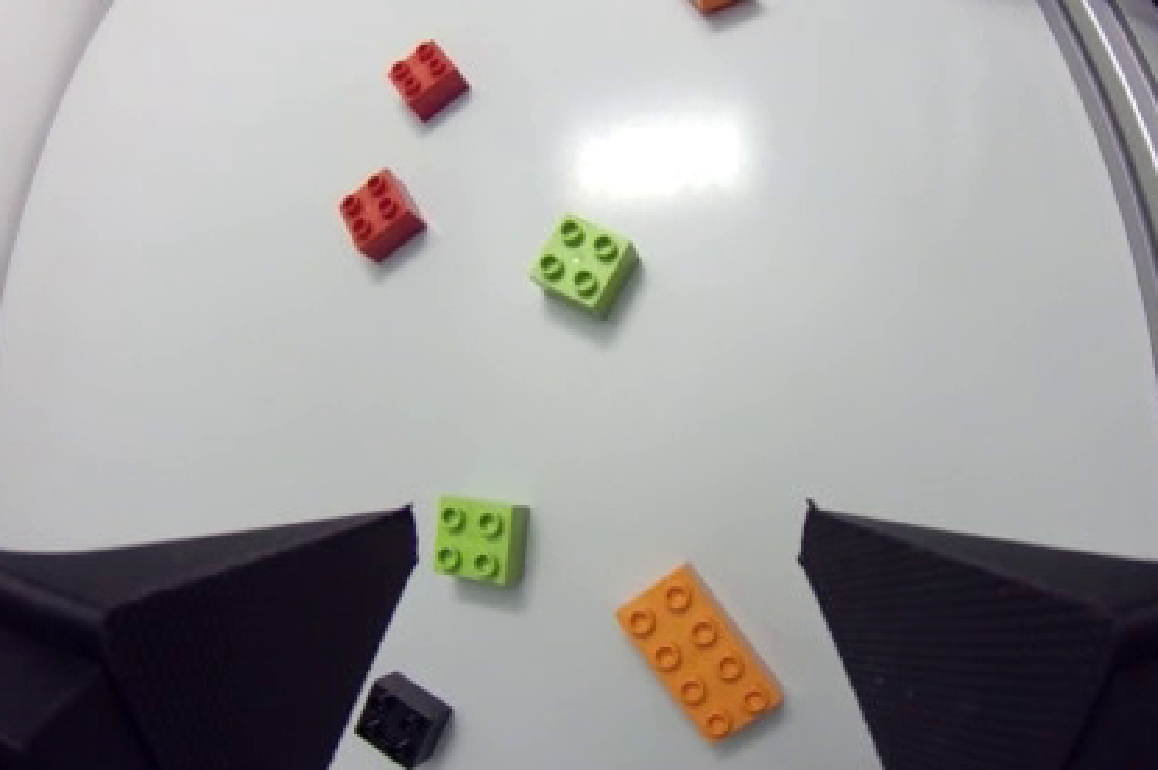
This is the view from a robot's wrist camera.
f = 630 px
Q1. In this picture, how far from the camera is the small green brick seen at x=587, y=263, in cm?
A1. 24.8 cm

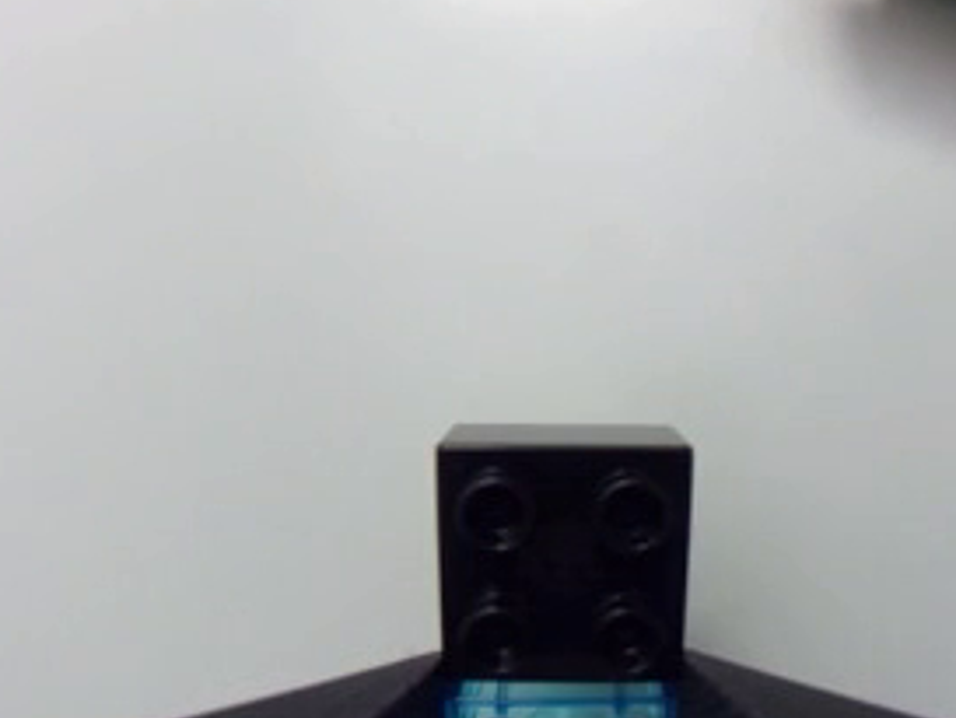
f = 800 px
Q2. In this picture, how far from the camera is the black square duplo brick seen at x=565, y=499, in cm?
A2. 10.5 cm

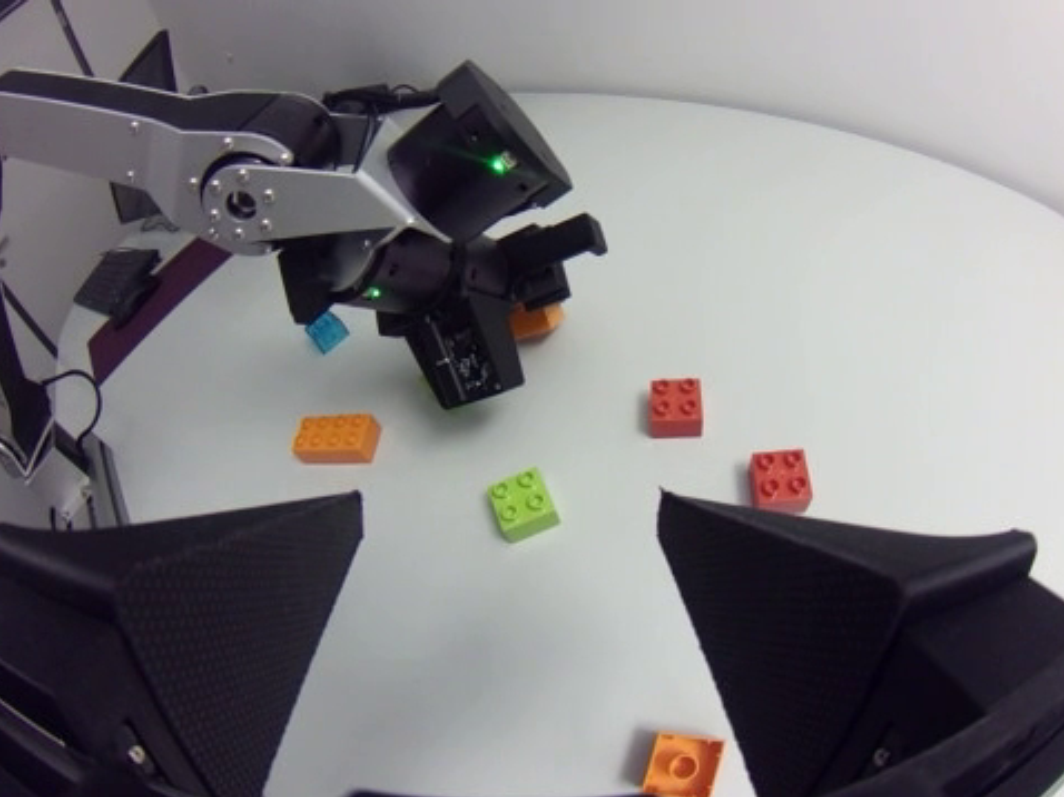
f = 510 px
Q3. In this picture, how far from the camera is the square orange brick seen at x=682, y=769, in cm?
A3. 16.3 cm

